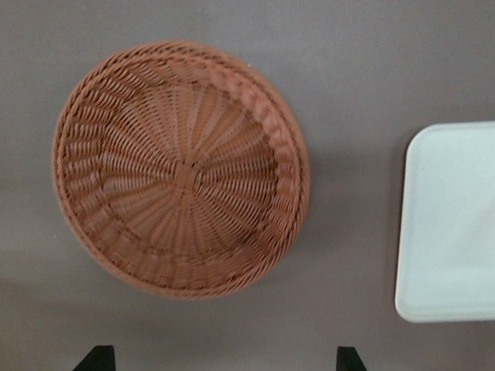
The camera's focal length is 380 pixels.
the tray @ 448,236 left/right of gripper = right
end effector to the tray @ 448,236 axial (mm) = 328
